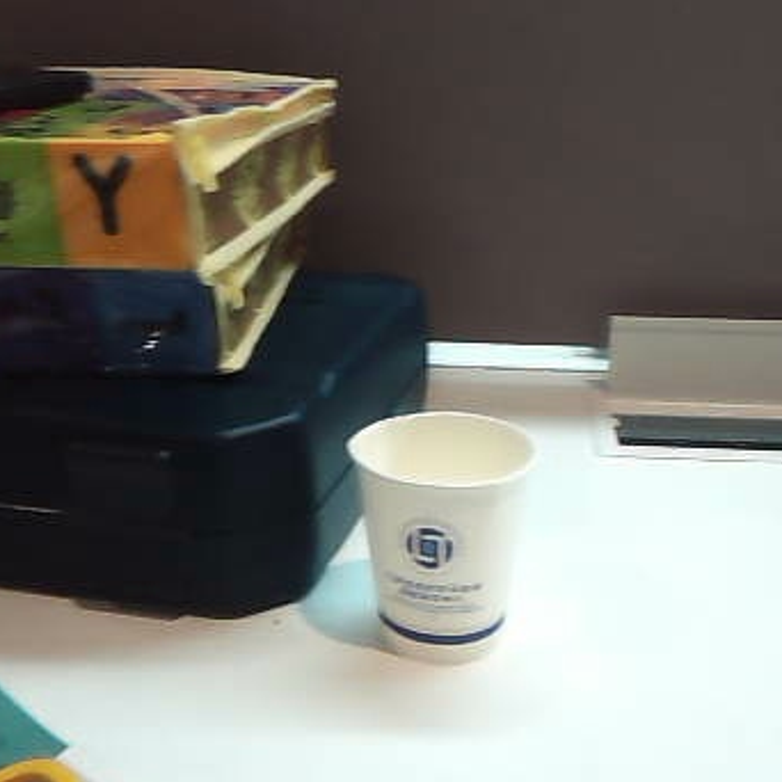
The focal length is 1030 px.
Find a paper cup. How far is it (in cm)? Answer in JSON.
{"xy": [424, 488], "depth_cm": 37.8}
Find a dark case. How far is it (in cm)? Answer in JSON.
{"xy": [200, 495], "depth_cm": 42.2}
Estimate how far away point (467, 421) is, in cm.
43.4
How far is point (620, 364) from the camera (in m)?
0.70
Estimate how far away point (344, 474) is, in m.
0.48
